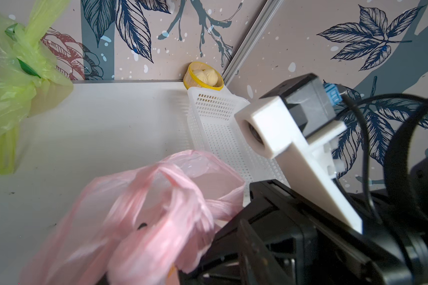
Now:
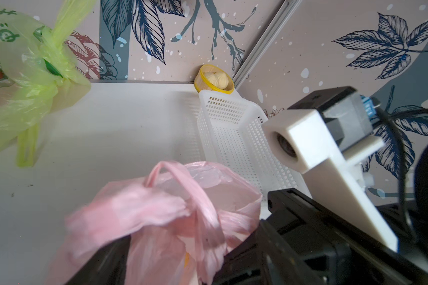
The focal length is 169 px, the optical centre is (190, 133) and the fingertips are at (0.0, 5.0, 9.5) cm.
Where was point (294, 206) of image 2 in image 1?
[271, 194]
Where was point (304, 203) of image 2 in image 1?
[281, 192]
